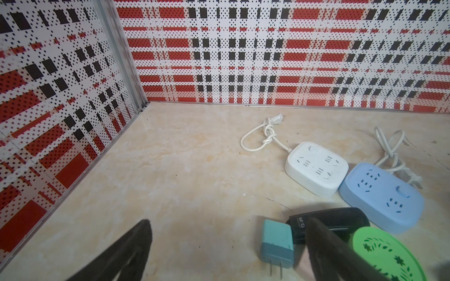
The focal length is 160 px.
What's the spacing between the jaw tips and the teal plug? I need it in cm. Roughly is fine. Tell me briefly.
Approximately 15 centimetres.
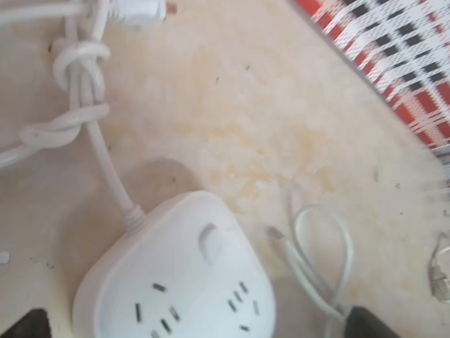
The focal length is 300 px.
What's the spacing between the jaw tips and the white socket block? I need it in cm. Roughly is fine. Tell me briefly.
Approximately 6 centimetres.
